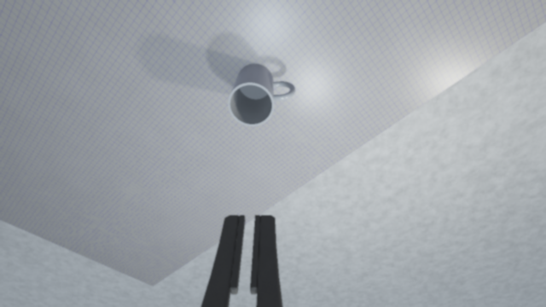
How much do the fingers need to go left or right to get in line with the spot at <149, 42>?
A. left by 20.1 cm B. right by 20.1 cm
A.
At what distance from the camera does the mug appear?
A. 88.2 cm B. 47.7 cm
B.
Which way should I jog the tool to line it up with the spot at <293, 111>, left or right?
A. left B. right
B.
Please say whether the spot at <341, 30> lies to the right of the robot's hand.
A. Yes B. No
A.
